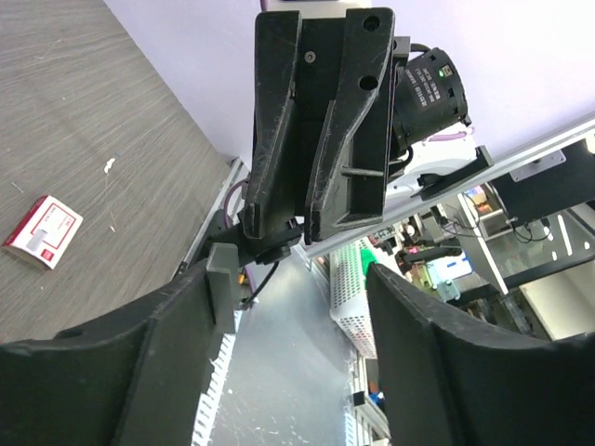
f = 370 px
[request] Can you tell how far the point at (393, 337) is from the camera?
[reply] Roughly 10.8 cm
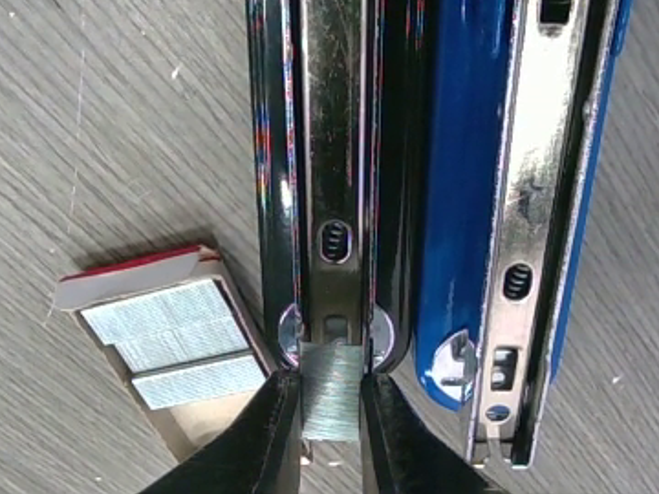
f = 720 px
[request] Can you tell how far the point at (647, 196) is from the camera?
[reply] Roughly 15.9 cm
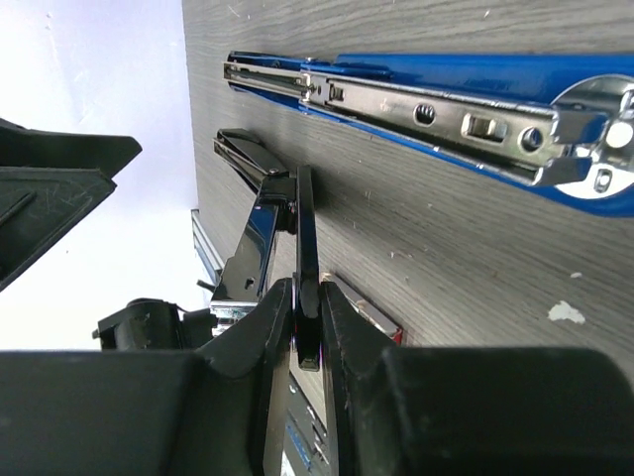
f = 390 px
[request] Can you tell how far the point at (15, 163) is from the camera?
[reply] Roughly 26.9 cm
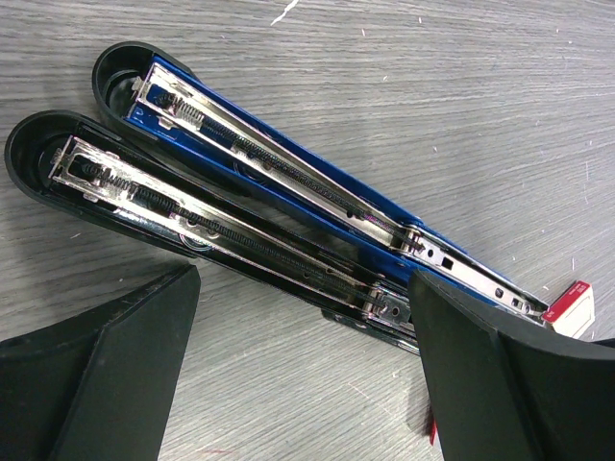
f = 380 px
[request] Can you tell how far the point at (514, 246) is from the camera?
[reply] Roughly 28.2 cm
